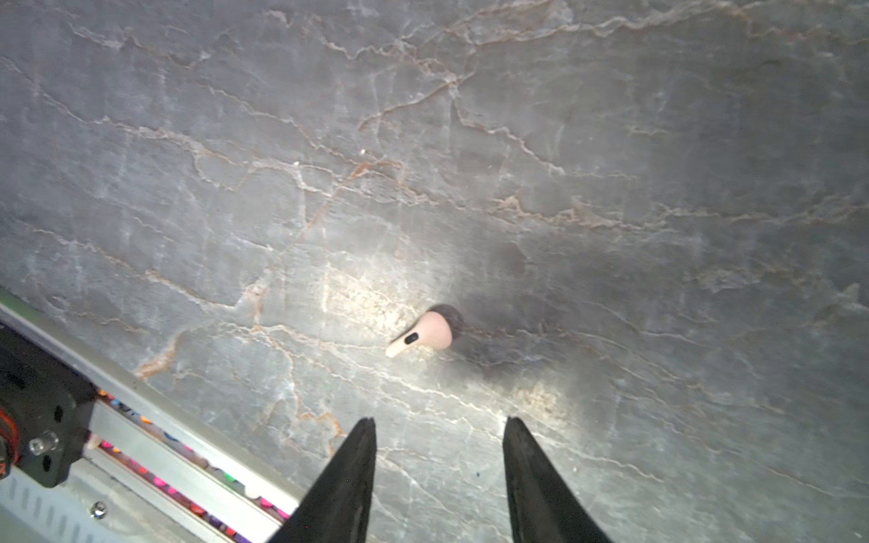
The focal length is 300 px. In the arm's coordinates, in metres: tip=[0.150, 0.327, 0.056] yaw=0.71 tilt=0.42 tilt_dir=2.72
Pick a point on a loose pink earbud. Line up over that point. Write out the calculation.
Loose pink earbud: pixel (426, 335)
Where the gripper would land: (457, 372)
Gap right in the picture ≈ -0.014 m
Gap up in the picture ≈ 0.017 m
Picture right, in the arm's axes = (cos(yaw), sin(yaw)) = (cos(0.71), sin(0.71)) = (0.758, 0.652)
Picture up, in the arm's axes = (-sin(yaw), cos(yaw)) = (-0.652, 0.758)
Move = gap right × picture right + gap up × picture up = -0.014 × (0.758, 0.652) + 0.017 × (-0.652, 0.758) = (-0.022, 0.004) m
New position = tip + move = (0.150, 0.327) + (-0.022, 0.004) = (0.128, 0.331) m
Distance to move = √((-0.022)² + 0.004²) = 0.022 m
Lined up before moving (within 0.02 m)? 0.022 ≥ 0.02, so no
